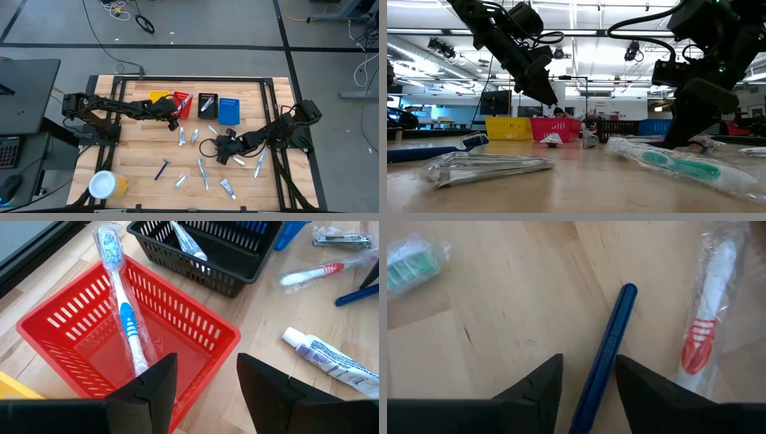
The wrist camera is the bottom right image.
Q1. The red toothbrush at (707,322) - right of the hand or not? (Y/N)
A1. Y

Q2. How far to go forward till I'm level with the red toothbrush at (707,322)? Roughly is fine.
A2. 1 centimetre from the fingertips.

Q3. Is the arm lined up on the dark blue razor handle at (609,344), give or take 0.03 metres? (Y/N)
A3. Y

